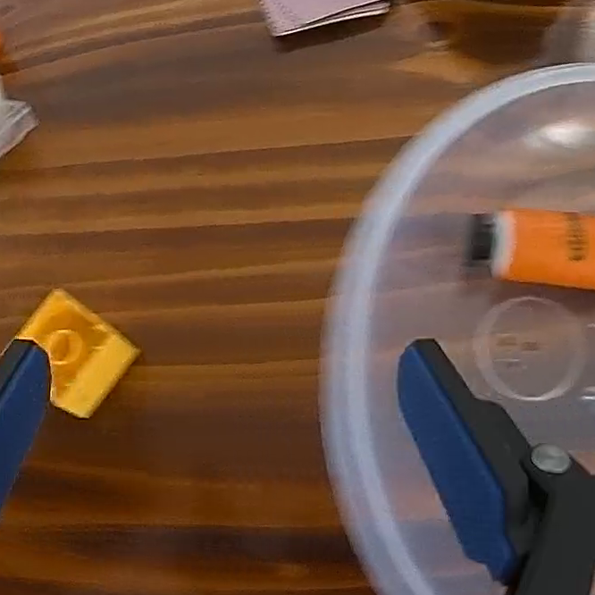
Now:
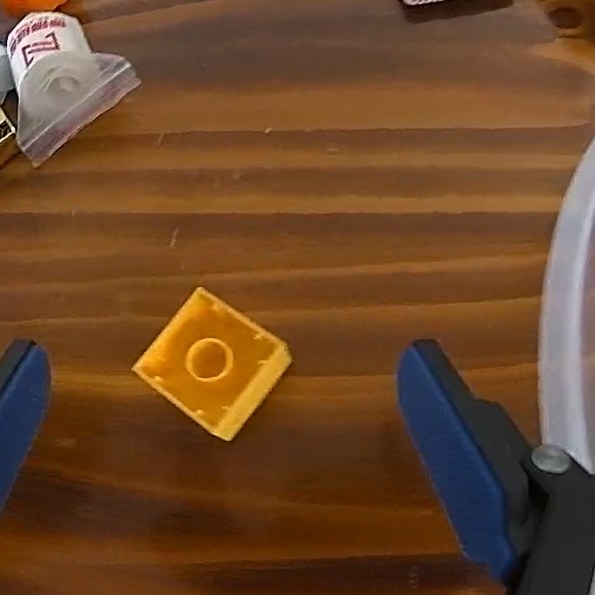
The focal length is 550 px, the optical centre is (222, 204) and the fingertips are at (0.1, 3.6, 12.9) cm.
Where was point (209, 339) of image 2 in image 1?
[64, 330]
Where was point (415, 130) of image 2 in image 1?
[271, 149]
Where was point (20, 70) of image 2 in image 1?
out of view
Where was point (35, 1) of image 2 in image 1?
out of view
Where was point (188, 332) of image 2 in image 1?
[50, 325]
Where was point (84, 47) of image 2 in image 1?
out of view
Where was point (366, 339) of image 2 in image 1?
[205, 333]
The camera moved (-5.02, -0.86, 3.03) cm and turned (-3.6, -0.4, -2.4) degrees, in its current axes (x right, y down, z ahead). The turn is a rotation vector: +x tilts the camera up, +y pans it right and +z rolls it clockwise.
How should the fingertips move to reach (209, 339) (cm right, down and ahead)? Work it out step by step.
Match in image 1: (64, 330)
Lens distortion: small
Corrected for the turn = (64, 330) rotated by (3.6, 0.4, 2.4) degrees = (66, 287)
Disparity in x = 66 - 209 = -143 px
Pixels from centre = 66 - 222 = -156 px
Depth = (focal length · move right - pixels from centre · move ahead) / disparity = (550 · (-5.02) - (-156) · 3.03) / (-143) = (-2761 - (-472.68)) / (-143) = -2288.32 / (-143) = 16.0 cm
Right of the camera = (x - centre x) · depth / focal length = (209 - 222) · 16.0 / 550 = -0.4 cm
Down from the camera = (y - centre y) · depth / focal length = (339 - 204) · 16.0 / 550 = 3.9 cm
Offset = (right, down, depth) - fingertips = (-0.4, 3.9, 16.0) - (0.1, 3.6, 12.9) = (-0.5, 0.3, 3.1) cm
Between the fingers? no
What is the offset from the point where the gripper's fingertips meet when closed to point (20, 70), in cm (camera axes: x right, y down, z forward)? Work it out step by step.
Match in image 1: out of view, so can't triangulate
Depth by eye ≈ 21.4 cm
Right of the camera ≈ -8.4 cm
Down from the camera ≈ -5.6 cm
Offset = (right, down, depth) - fingertips = (-8.4, -5.6, 21.4) - (0.1, 3.6, 12.9) = (-8.5, -9.2, 8.5) cm
Between the fingers? no
